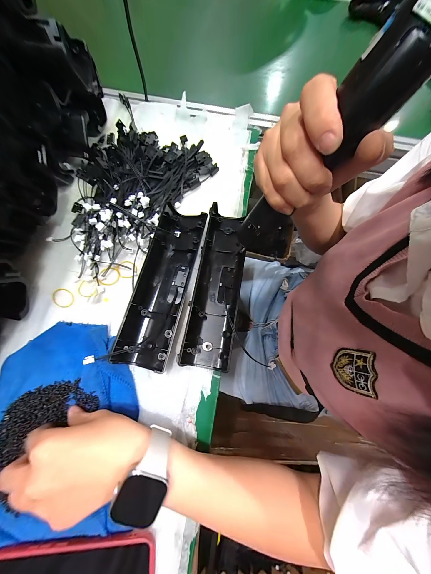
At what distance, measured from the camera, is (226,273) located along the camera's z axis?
31.4cm

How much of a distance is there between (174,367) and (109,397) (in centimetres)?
8.6

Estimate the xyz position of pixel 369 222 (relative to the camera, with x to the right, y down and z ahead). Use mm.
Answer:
(183, -77, 232)

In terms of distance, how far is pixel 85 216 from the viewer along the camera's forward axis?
31.4 centimetres

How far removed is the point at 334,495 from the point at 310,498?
3.5cm

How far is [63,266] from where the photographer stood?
30.3 cm

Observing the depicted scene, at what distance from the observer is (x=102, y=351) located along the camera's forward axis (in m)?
0.263

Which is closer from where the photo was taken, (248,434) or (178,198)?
(178,198)

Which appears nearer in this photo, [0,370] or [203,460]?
[203,460]

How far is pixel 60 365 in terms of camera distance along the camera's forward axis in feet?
0.836

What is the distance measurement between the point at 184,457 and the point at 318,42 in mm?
1046

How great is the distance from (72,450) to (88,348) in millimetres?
122

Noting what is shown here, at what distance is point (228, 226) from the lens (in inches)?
13.10

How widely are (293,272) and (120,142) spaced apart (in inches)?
18.57

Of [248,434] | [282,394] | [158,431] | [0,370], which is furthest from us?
[248,434]

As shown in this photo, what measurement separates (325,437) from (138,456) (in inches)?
25.72

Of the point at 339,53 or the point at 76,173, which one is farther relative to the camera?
the point at 339,53

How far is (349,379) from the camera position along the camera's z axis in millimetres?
201

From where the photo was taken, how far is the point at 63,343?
26.2 cm

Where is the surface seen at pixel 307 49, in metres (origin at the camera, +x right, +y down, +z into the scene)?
(0.276, -0.709, 0.581)

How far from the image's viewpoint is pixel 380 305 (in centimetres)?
17.5

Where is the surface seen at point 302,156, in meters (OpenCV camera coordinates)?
(0.061, -0.092, 0.136)

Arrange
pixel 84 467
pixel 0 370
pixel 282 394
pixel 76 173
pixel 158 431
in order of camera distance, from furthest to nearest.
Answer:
pixel 282 394 > pixel 76 173 > pixel 0 370 > pixel 158 431 > pixel 84 467
